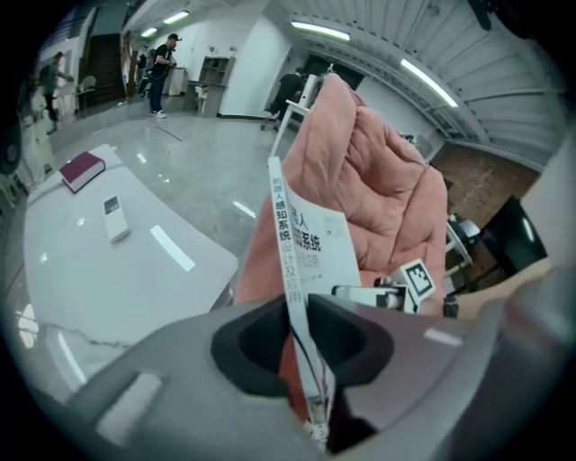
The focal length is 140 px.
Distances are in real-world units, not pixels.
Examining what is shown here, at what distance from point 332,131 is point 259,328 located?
0.33 m

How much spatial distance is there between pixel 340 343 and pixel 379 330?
3.3 cm

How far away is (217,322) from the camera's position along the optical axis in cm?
6.0

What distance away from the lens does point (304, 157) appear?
0.730ft

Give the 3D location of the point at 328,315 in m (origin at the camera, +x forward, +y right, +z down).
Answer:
(0.080, 0.024, 0.057)

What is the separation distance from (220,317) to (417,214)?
570 mm

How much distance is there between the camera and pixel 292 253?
9.6cm

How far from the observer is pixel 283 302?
0.10 meters

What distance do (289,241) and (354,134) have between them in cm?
39.6

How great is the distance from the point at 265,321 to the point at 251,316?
1.1 cm

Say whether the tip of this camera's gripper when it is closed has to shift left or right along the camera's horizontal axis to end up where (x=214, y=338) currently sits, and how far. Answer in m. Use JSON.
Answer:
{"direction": "left", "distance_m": 0.043}

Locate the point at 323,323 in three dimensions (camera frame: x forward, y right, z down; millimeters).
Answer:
(83, 22, 66)

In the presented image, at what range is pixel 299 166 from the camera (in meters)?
0.22

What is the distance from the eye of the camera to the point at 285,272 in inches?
3.94

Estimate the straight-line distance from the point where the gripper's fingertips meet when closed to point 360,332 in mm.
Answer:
60

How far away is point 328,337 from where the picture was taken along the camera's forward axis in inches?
3.08

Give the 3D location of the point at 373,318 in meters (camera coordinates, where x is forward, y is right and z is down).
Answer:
(0.062, 0.046, 0.050)

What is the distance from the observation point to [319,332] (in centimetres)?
8.9

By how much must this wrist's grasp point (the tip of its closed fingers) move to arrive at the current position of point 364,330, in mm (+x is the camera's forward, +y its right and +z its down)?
(-55, 29, -2)

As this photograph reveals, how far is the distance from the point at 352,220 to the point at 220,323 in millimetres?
397

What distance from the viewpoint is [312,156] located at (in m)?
0.23
